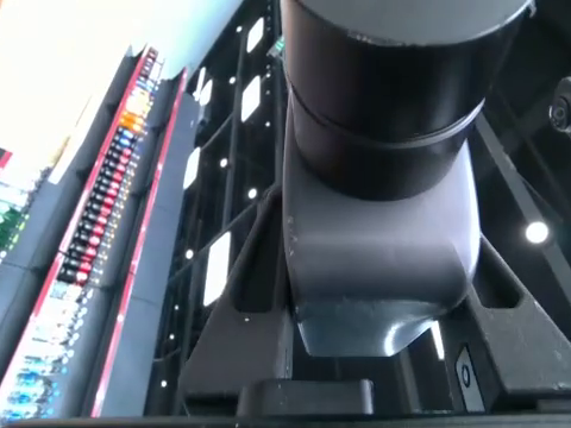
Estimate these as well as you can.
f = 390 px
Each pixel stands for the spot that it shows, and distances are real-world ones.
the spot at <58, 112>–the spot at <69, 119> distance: 2.1 cm
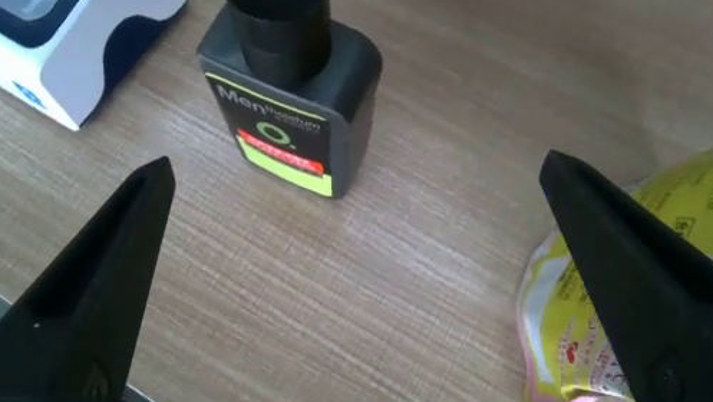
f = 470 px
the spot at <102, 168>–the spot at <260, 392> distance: 15.0 cm
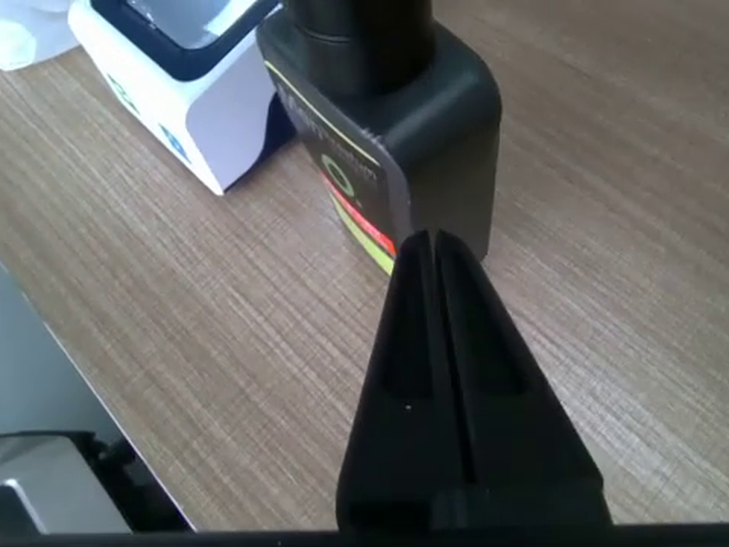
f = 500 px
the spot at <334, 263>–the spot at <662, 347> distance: 13.2 cm
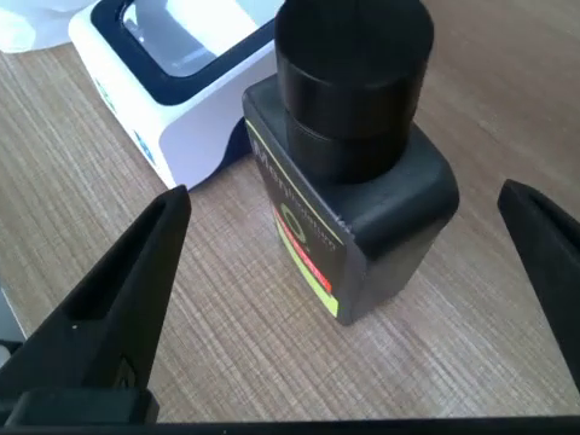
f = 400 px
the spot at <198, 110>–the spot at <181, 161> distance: 2.7 cm
